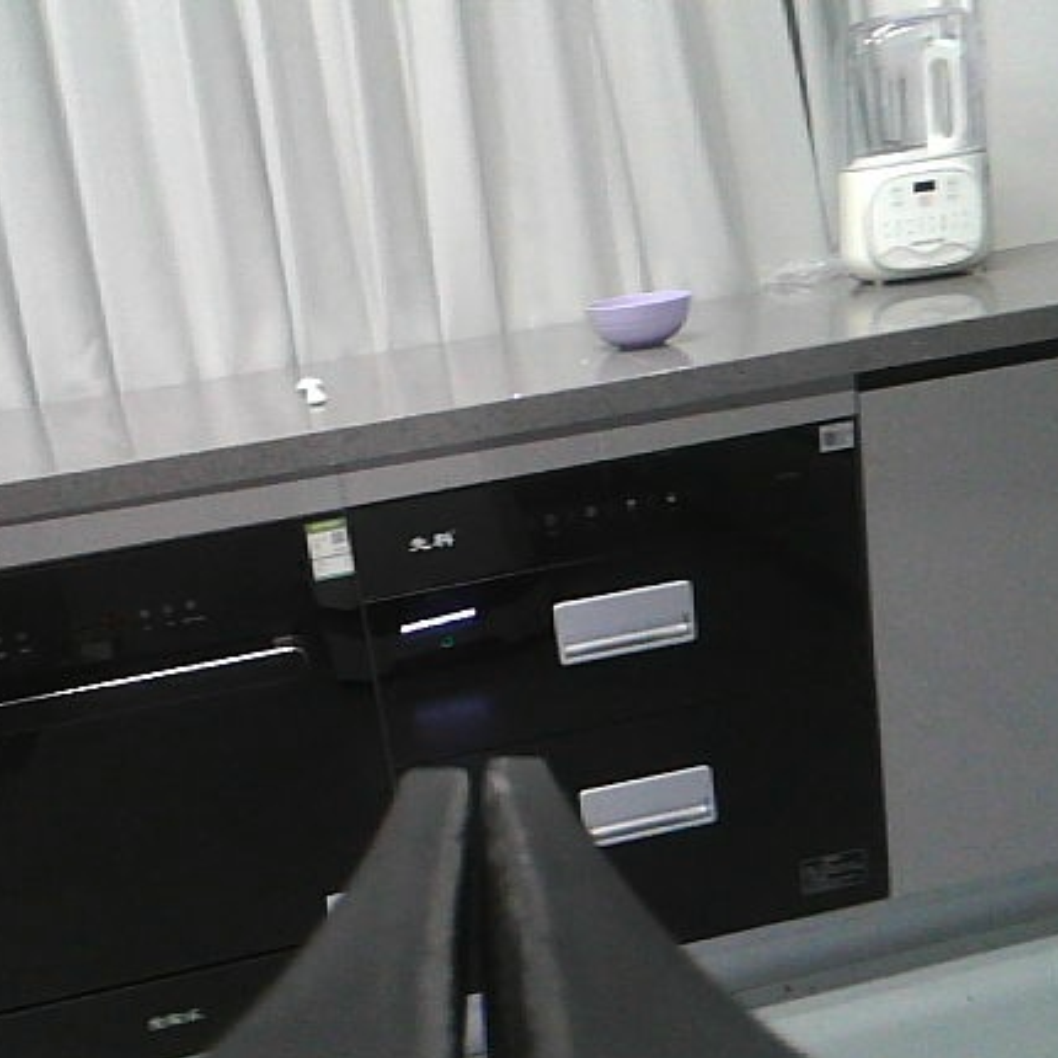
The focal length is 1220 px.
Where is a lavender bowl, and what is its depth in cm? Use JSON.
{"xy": [640, 318], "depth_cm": 145.7}
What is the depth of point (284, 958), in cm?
141.1
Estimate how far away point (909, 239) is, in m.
1.706
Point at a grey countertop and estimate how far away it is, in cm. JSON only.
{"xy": [449, 407], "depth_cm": 129.4}
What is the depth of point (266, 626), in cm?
131.5
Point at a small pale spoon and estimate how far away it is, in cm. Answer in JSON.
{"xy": [311, 385], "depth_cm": 151.8}
